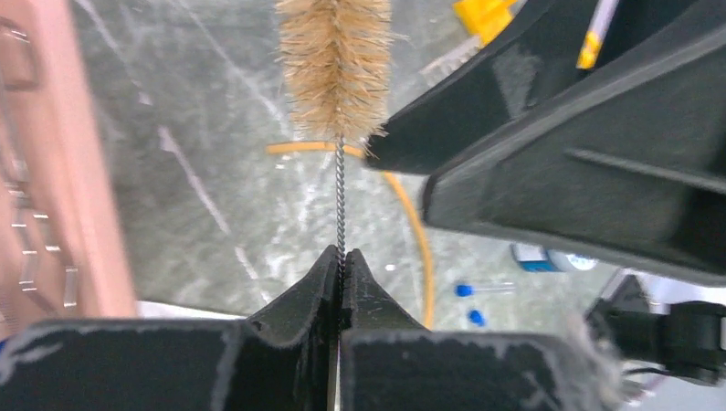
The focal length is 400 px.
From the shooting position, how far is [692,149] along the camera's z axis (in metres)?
0.092

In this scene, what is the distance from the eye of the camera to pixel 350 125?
0.312 feet

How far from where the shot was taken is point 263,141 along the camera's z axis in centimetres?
35.0

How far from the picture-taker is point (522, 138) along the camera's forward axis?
0.083 meters

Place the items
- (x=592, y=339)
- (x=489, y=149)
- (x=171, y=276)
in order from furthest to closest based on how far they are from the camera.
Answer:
(x=592, y=339) → (x=171, y=276) → (x=489, y=149)

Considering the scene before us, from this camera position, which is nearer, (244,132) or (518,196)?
(518,196)

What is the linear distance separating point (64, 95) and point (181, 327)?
0.176 metres

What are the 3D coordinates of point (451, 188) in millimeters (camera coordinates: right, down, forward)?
(19, -4, 83)

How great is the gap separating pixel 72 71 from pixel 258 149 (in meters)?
0.186

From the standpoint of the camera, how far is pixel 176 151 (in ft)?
1.032

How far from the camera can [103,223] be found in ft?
0.528

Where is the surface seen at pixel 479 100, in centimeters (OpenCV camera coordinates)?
(4.2, -3.7, 14.0)

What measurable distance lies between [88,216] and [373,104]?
5.27 inches

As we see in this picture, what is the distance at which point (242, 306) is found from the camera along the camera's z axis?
32.0 centimetres

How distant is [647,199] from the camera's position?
96mm

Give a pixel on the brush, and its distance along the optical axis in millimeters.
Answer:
[335,60], 90 millimeters

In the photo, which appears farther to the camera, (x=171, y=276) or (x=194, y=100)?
(x=194, y=100)

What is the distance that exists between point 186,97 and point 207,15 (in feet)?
0.259
